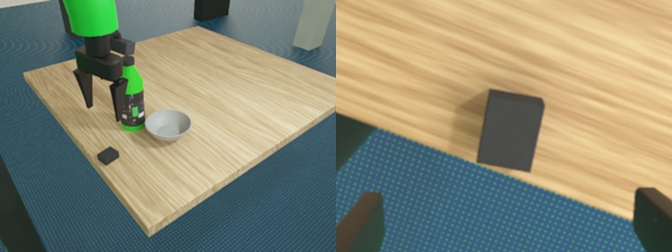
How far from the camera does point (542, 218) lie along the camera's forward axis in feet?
3.405

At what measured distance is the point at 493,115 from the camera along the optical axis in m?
0.213

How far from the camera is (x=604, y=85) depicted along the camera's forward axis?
227 mm

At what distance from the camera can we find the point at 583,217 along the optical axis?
1.037m

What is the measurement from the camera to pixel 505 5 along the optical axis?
0.698ft

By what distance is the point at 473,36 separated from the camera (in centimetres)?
21.8
